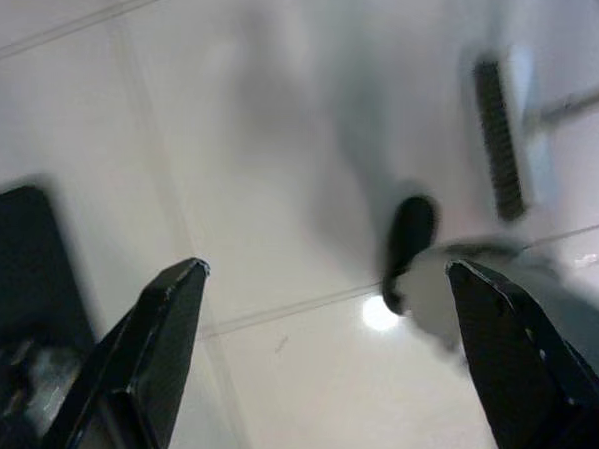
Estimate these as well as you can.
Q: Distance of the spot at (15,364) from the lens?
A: 64.2 cm
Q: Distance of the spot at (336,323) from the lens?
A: 66.0 cm
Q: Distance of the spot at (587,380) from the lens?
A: 6.8 cm
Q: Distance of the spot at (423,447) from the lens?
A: 65.7 cm
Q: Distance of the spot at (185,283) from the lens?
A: 9.4 cm
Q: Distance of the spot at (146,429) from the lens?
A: 7.2 cm
